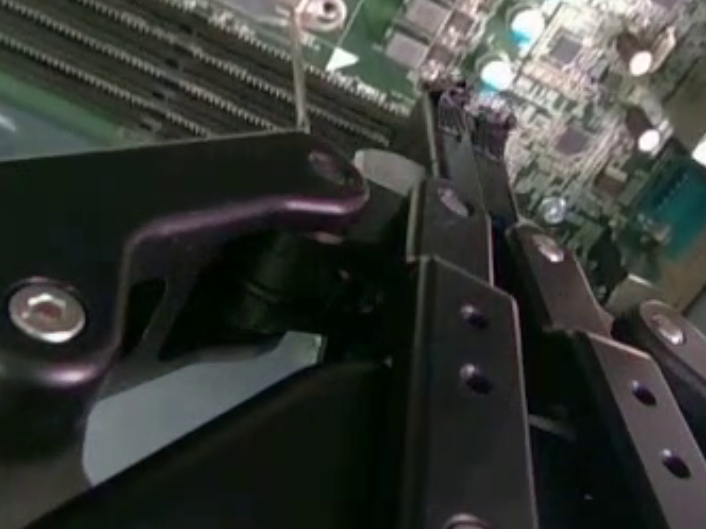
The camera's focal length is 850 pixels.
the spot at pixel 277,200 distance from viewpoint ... 10.4 cm
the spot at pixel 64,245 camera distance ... 8.1 cm
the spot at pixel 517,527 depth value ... 7.1 cm
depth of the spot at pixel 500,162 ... 15.0 cm
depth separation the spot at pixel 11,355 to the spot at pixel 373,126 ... 15.6 cm
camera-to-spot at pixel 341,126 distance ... 22.5 cm
